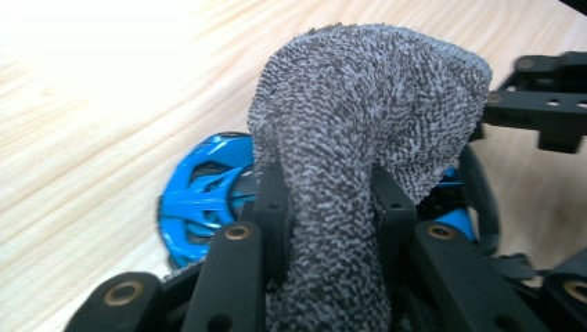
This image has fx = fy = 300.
<question>How far is it from the blue wheel at <206, 192> over to the spot at pixel <215, 181>?</question>
<answer>0.007 m</answer>
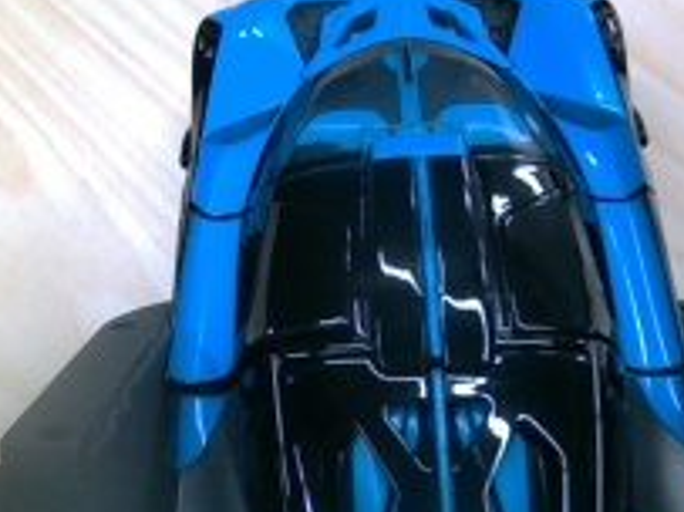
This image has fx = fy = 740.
<question>How far is it from the spot at pixel <382, 203> over to the blue toy car at <429, 392>?</question>
<answer>0.021 m</answer>
